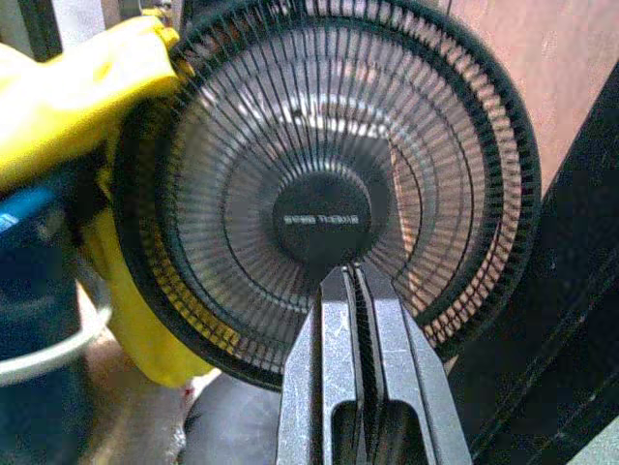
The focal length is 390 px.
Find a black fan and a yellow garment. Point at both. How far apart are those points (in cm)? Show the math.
Black fan: pixel (334, 133), depth ≈ 32.6 cm
Yellow garment: pixel (63, 106), depth ≈ 22.9 cm
Difference in the image plane ≈ 16.5 cm
Depth difference = 32.6 − 22.9 = 9.7 cm
Distance = √(difference in the image plane² + depth difference²) = √(16.5² + 9.7²) = 19.1 cm
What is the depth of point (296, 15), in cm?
29.8
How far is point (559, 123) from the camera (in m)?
0.44
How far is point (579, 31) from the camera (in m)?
0.43
